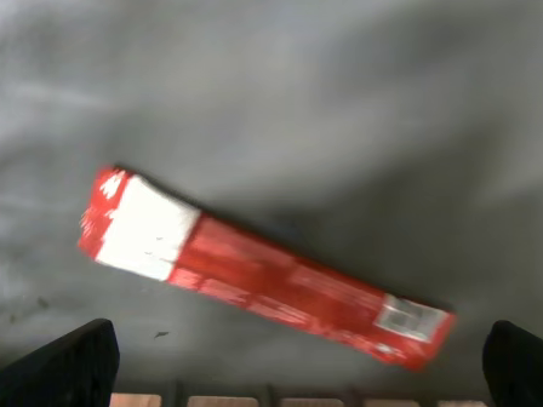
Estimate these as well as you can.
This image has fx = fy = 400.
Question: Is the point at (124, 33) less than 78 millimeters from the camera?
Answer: No

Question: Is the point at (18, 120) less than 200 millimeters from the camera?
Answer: Yes

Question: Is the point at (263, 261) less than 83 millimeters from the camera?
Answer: No

